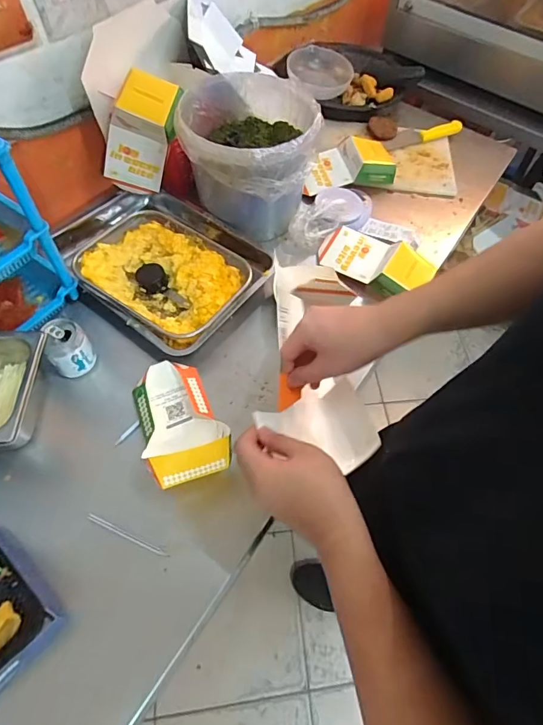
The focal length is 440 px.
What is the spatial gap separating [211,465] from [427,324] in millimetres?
341

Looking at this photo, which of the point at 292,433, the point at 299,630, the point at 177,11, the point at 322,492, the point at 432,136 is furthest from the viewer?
the point at 299,630

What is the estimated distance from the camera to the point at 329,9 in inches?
47.76

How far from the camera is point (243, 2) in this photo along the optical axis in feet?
3.319

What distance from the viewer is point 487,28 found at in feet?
3.534

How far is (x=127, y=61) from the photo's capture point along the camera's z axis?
2.777 ft

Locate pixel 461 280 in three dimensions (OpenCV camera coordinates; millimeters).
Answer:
(201, -87, 451)

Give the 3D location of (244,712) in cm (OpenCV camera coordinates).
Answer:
(-6.5, 90.4, 123.9)

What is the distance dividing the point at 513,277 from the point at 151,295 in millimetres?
624

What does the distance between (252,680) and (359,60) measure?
1.733 metres

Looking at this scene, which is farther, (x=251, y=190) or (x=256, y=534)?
(x=251, y=190)

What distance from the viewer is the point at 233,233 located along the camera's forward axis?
89.8 cm

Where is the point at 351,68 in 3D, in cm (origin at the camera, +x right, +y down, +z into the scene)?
(22.2, -81.2, 115.1)

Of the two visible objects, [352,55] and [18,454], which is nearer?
[18,454]

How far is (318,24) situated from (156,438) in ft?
4.165

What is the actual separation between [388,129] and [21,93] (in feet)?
2.728

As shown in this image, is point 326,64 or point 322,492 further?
point 326,64

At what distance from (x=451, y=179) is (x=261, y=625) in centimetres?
131.8

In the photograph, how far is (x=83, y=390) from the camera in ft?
2.608

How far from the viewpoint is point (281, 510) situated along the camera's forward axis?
1.421 ft

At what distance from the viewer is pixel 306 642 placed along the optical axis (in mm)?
1317

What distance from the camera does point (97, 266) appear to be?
82.7cm

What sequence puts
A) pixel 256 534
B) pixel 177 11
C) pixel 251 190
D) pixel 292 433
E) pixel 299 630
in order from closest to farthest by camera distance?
pixel 292 433
pixel 256 534
pixel 251 190
pixel 177 11
pixel 299 630
